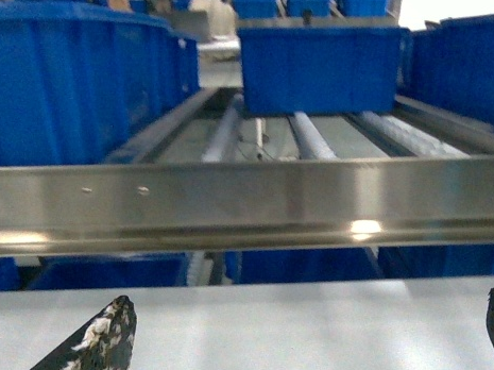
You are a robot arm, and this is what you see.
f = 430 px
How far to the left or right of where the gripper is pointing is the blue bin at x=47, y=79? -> 223 millimeters left.
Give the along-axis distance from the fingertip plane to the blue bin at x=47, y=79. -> 333 millimeters.
